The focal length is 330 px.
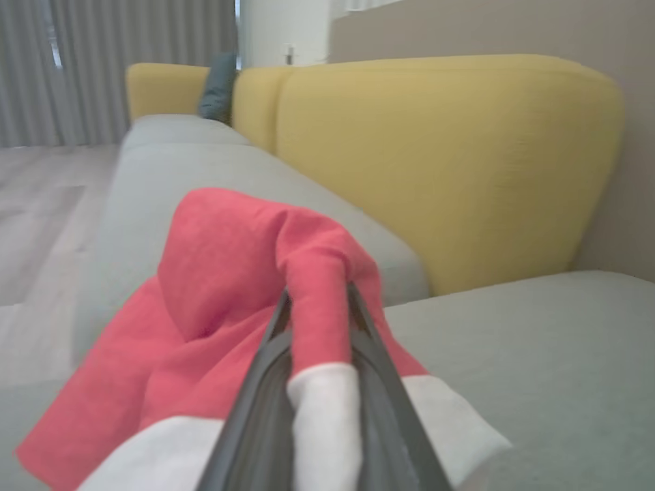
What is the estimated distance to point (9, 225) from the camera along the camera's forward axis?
1.32 m

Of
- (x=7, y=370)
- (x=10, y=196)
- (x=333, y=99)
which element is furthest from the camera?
(x=10, y=196)

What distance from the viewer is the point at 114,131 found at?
9.815 feet

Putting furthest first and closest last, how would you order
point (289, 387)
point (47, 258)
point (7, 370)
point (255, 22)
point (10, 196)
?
point (255, 22), point (10, 196), point (47, 258), point (7, 370), point (289, 387)

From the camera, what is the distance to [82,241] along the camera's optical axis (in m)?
1.25

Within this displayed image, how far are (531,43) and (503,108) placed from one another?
0.40 m

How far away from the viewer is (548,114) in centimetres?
49.9

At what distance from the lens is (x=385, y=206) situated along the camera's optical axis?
0.78 m

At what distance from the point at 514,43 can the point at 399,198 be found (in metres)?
0.48

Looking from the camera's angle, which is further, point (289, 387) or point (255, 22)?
point (255, 22)

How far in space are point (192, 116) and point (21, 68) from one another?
5.706 feet

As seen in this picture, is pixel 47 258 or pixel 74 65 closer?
pixel 47 258

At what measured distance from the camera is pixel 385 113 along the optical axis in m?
0.76

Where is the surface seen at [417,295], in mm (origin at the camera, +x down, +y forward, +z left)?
(90, 595, -159)

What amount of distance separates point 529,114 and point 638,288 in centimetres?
31.2

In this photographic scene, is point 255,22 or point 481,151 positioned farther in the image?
point 255,22

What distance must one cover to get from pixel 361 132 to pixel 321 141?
0.24 metres

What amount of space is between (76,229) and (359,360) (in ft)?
5.45

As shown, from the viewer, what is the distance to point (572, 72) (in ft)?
1.69

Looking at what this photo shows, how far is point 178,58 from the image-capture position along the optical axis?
299.9 centimetres

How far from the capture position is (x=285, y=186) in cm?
83.4

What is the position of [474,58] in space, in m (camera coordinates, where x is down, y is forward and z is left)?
(-0.352, 0.637, -0.276)

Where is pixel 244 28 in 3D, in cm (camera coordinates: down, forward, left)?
(-185.0, 285.7, 70.4)
